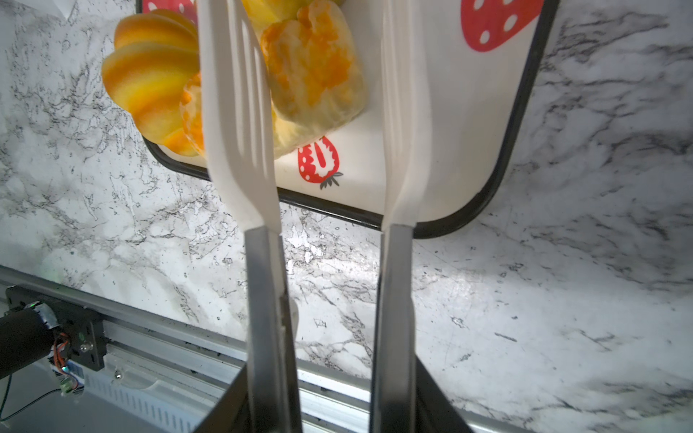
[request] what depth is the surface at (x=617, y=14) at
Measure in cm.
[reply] 11.2 centimetres or so.
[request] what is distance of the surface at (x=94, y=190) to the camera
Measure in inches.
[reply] The camera is 10.3 inches from the surface at (x=94, y=190).
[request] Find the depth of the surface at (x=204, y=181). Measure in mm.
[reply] It's 208 millimetres away.
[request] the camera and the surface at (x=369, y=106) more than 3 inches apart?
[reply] Yes.
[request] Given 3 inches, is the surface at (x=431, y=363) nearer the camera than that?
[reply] No.
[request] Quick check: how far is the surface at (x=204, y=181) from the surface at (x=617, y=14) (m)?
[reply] Estimated: 0.269 metres.
